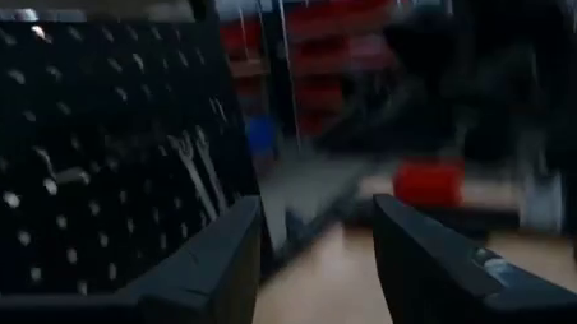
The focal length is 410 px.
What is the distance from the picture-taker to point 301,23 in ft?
11.573

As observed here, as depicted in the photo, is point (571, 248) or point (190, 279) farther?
point (571, 248)

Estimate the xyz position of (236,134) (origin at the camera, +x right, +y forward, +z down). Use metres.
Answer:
(-0.070, 0.560, -0.038)

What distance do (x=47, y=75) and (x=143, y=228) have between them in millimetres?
174

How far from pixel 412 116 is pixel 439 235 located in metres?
0.245

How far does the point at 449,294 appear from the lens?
0.069 metres

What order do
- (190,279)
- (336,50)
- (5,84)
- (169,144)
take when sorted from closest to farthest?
(190,279)
(5,84)
(169,144)
(336,50)

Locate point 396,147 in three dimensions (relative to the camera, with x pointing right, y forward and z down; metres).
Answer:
(0.082, 0.314, -0.011)

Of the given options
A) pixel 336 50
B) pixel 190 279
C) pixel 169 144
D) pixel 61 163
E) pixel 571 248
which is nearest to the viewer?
pixel 190 279

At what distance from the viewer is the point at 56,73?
360 mm

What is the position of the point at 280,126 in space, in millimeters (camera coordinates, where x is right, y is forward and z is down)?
(-77, 3828, -328)

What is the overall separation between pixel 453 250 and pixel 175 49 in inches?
18.20

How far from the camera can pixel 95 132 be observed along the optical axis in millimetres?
388

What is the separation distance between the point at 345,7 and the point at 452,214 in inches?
120.12

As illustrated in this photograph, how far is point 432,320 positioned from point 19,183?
353 millimetres

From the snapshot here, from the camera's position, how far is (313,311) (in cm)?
49.4

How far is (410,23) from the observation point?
0.325 m

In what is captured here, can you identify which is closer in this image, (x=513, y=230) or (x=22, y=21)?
(x=22, y=21)

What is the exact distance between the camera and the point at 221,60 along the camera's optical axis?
0.546 metres

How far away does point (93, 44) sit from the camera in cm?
39.2

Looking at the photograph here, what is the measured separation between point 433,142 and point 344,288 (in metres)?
0.284

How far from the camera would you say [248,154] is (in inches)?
22.61

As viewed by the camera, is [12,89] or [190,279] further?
[12,89]
